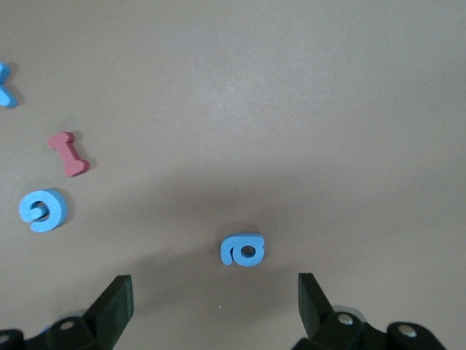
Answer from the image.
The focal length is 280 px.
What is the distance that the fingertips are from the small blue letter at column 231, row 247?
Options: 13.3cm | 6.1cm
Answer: 6.1cm
